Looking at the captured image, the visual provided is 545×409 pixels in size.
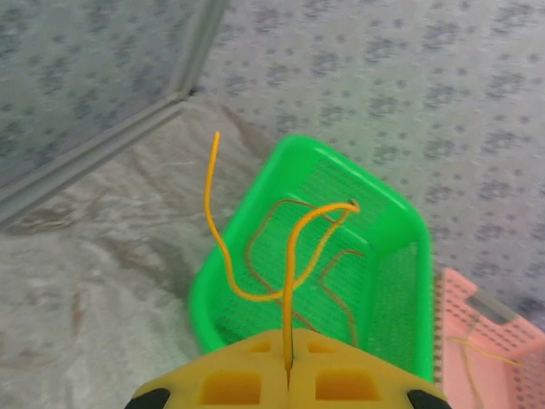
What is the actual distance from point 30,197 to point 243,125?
366mm

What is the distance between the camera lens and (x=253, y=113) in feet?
2.334

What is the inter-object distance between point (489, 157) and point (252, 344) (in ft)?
2.046

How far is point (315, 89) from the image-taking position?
0.639 metres

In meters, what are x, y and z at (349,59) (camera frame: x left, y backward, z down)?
(-0.121, -0.591, -0.228)

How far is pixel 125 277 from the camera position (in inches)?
16.30

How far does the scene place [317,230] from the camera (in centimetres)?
59.5

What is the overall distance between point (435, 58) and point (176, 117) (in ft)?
1.353

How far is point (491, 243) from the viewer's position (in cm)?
66.5

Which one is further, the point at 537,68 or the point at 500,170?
the point at 500,170

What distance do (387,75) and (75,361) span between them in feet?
1.800

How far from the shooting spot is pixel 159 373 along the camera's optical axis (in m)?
0.369

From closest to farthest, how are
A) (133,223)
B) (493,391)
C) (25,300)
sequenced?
1. (25,300)
2. (133,223)
3. (493,391)

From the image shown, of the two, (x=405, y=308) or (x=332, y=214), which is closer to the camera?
(x=405, y=308)

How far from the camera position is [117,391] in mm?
344

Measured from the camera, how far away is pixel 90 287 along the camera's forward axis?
0.390 metres

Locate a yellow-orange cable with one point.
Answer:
(226, 254)

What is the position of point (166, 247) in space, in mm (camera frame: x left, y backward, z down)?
(128, -460, 52)
